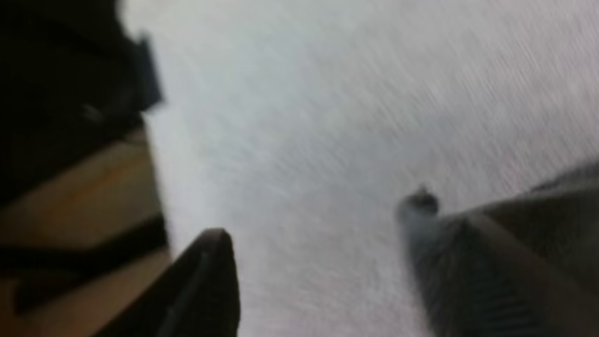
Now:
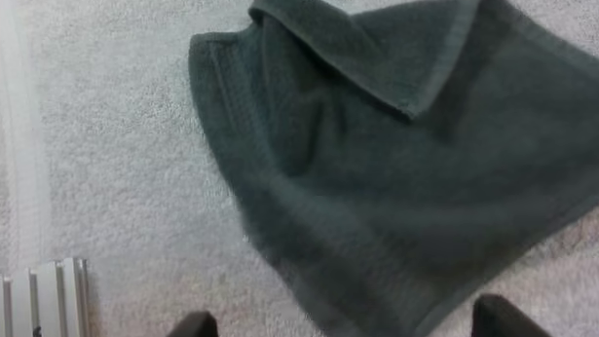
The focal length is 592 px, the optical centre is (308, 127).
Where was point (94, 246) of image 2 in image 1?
out of view
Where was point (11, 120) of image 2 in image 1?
out of view
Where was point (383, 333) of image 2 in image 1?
out of view
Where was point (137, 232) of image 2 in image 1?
out of view
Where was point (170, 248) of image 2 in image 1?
out of view
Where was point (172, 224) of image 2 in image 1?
out of view
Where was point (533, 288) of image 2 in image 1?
out of view
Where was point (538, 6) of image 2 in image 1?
out of view
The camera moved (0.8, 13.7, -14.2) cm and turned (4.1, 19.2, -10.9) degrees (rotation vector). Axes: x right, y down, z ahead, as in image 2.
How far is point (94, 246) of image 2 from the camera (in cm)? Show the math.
Match in image 1: out of view, so can't triangulate
Estimated depth ~ 31.1 cm
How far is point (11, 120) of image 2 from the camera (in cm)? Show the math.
Match in image 1: out of view, so can't triangulate
Estimated depth ~ 33.0 cm
